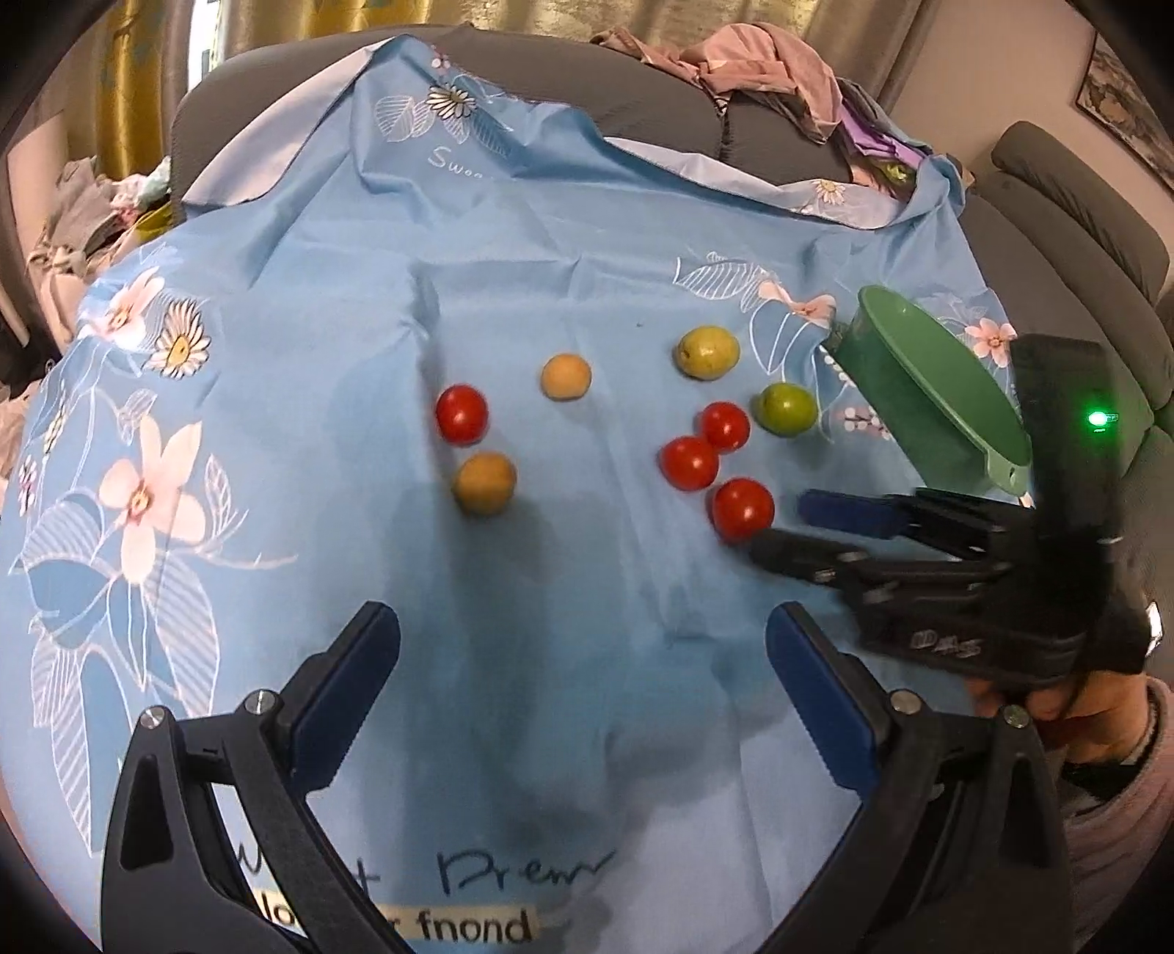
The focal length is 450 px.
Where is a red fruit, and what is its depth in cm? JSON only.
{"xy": [687, 459], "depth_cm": 21.4}
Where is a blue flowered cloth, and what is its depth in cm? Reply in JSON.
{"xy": [585, 759], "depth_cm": 11.5}
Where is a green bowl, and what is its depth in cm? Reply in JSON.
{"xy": [931, 392], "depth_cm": 21.5}
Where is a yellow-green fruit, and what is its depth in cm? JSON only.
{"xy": [706, 352], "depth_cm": 26.3}
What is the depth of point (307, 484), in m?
0.172
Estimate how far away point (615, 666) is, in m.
0.161
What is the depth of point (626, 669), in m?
0.159
